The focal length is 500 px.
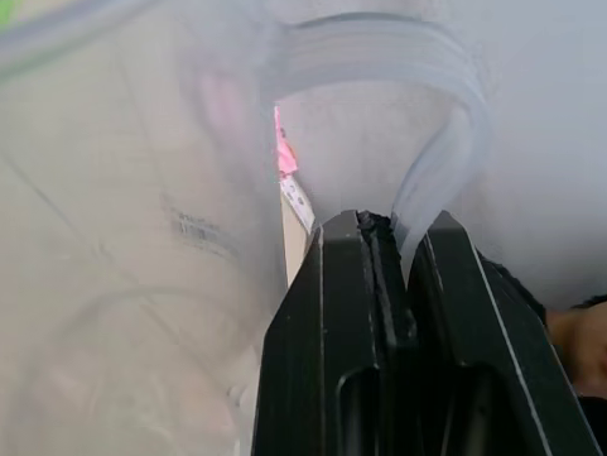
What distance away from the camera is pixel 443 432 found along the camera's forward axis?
0.062m

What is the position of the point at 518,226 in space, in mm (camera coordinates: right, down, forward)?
(376, -3, 843)

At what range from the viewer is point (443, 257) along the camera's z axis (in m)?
0.066

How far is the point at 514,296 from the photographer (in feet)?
0.208

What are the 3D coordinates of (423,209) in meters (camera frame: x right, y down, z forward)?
(0.018, -0.003, 0.072)

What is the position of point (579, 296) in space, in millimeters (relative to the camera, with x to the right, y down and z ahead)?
(516, 127, 884)

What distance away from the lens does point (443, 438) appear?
62 mm

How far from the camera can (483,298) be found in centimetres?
6.2

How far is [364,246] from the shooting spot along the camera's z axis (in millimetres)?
71

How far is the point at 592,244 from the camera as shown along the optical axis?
0.833m

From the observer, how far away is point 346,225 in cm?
7.5

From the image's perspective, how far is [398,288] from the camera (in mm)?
66
